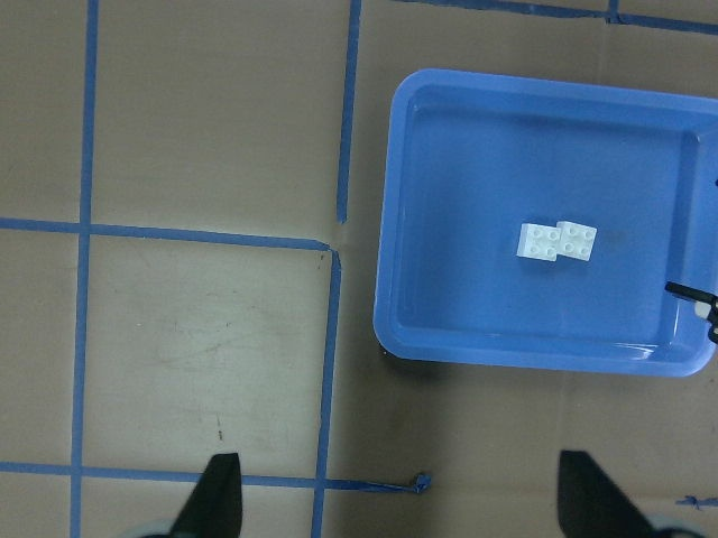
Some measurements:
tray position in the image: column 504, row 324
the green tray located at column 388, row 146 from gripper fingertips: no green tray visible
